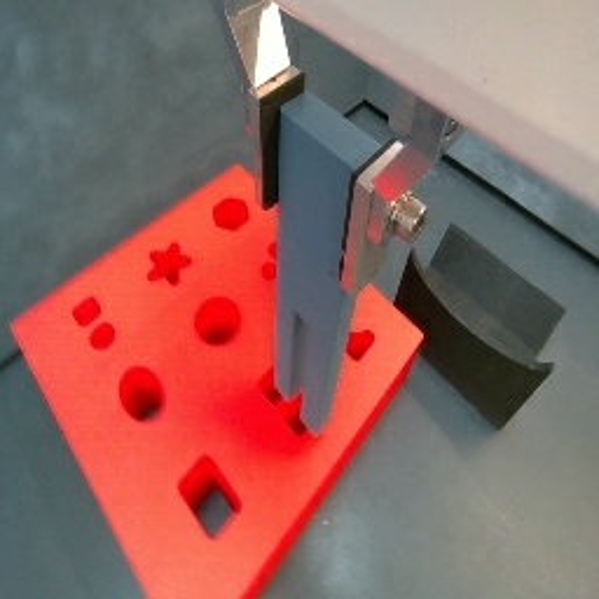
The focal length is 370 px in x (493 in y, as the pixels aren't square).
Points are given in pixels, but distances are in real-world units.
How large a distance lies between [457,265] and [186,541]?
31.5 centimetres

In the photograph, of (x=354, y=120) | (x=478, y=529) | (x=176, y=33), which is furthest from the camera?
(x=354, y=120)

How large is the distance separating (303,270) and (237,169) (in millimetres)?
237

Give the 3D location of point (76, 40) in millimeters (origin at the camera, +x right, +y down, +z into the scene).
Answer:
(-201, -182, 338)

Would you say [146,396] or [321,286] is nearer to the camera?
[321,286]

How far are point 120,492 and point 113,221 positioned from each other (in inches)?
8.33

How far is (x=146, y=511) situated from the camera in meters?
0.220

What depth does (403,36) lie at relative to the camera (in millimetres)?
75

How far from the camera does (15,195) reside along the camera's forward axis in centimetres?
31.4

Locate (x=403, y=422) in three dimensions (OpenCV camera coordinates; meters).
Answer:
(0.095, 0.077, 0.311)

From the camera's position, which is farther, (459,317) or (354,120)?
(354,120)

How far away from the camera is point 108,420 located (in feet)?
0.809

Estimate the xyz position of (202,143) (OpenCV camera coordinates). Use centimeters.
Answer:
(-10.0, -13.2, 40.7)

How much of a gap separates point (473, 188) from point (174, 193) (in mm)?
369

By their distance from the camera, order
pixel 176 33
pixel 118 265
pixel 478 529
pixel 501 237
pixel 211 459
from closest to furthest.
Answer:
pixel 211 459, pixel 478 529, pixel 118 265, pixel 176 33, pixel 501 237

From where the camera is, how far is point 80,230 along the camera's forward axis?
343 millimetres

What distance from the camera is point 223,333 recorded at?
0.326m

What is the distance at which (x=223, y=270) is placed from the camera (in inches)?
12.40

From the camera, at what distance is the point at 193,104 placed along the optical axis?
0.399 meters

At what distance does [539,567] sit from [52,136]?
47.6cm

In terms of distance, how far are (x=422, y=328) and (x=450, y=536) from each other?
0.127 metres

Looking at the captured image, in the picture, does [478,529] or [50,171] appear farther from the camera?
[50,171]

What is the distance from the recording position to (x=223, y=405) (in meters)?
0.256
